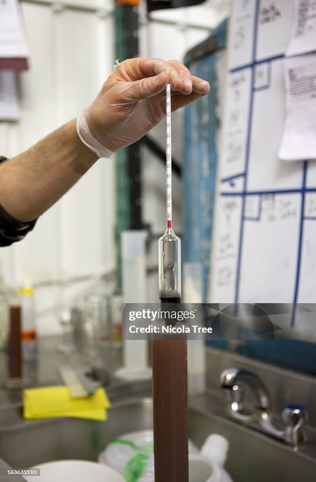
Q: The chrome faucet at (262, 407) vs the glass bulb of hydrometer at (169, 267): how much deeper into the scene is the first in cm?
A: around 34cm
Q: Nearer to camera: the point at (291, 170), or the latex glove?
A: the latex glove
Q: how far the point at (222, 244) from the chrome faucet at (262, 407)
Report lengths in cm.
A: around 35cm
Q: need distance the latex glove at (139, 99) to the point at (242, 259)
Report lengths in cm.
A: around 49cm
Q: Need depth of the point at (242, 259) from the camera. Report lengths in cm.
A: around 136cm
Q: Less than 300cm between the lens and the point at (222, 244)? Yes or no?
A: yes
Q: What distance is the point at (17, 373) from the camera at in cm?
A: around 144cm
